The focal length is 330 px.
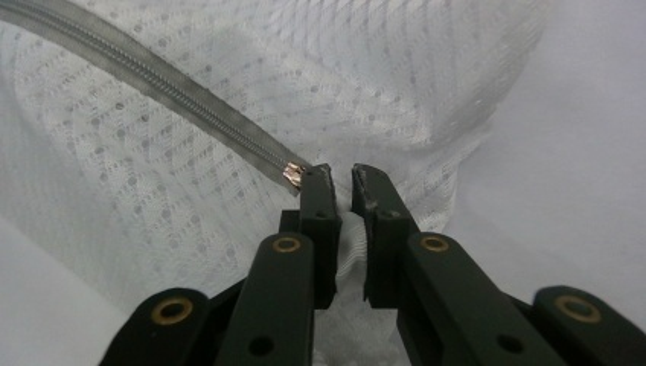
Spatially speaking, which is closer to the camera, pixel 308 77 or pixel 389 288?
pixel 389 288

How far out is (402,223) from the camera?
0.261 ft

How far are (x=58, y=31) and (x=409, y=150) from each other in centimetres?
16.1

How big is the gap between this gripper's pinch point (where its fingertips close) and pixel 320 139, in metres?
0.057

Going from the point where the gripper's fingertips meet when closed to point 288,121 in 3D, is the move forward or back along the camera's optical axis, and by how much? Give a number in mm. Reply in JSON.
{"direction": "forward", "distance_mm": 52}

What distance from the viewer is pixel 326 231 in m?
0.080

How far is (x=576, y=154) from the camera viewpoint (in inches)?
6.26

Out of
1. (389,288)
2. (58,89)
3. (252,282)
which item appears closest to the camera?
(252,282)

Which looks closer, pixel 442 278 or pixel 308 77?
pixel 442 278

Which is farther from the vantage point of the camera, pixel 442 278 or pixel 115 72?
pixel 115 72

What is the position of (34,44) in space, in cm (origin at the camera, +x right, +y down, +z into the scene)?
(-12.5, -6.0, 14.3)

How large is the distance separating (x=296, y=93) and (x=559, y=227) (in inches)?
5.62

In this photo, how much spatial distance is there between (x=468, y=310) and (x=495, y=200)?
0.128 meters

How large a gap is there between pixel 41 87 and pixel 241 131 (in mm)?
88

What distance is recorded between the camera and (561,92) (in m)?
0.161

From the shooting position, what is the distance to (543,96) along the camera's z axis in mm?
164

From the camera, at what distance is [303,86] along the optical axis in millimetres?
165

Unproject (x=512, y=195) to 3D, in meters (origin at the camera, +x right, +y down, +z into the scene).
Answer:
(0.095, 0.007, 0.165)

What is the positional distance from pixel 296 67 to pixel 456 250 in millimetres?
127

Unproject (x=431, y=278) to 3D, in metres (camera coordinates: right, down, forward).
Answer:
(0.021, 0.018, 0.064)

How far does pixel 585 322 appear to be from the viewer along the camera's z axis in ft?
0.177

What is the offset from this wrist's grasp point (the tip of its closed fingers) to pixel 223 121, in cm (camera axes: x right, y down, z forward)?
(-5.7, -3.7, 4.9)

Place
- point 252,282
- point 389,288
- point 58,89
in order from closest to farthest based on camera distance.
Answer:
point 252,282 < point 389,288 < point 58,89

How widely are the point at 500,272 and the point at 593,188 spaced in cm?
5.9

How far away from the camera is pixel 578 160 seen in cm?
15.9

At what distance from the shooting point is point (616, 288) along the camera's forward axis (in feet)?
0.486

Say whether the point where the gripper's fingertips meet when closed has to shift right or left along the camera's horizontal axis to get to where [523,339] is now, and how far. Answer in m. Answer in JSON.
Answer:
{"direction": "right", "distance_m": 0.021}
